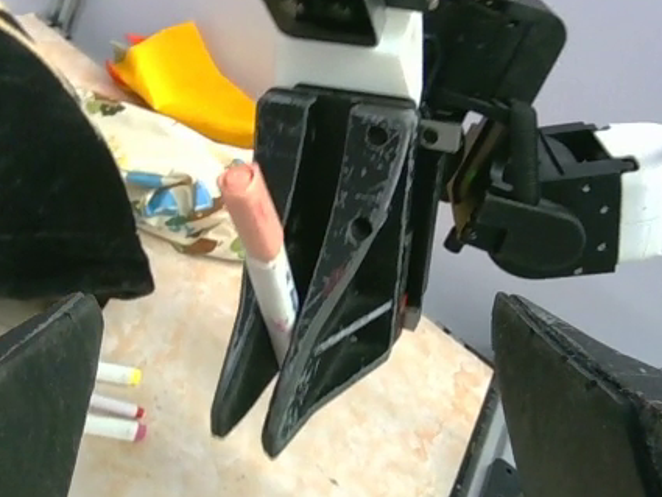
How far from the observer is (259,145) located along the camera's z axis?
250 mm

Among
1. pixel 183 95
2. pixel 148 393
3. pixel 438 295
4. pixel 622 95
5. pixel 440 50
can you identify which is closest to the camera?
pixel 440 50

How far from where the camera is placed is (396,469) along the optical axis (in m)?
0.550

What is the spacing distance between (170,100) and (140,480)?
45.0cm

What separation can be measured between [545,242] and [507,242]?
18mm

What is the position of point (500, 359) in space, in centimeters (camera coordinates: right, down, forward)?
(3.5, 2.3, 14.4)

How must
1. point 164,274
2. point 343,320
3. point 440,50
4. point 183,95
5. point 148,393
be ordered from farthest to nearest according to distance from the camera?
1. point 183,95
2. point 164,274
3. point 148,393
4. point 440,50
5. point 343,320

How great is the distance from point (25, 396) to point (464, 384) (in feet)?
2.050

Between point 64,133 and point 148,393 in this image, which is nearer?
point 64,133

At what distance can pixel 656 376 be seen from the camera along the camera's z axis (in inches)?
4.01

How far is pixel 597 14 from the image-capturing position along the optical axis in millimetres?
648

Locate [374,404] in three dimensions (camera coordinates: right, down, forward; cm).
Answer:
(3.7, 13.6, 59.6)

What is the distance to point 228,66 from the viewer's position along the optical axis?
32.66 inches

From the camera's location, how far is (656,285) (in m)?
0.724

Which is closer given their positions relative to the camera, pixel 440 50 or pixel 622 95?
pixel 440 50

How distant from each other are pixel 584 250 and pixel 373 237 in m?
0.147

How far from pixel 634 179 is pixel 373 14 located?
0.537 ft

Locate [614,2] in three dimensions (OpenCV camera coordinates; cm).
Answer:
(26.6, -23.2, 63.7)

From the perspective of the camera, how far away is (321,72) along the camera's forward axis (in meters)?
0.261

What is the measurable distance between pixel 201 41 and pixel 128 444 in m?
0.540

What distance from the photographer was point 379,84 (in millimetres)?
255

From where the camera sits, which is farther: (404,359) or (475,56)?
(404,359)

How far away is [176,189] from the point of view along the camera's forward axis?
580 mm
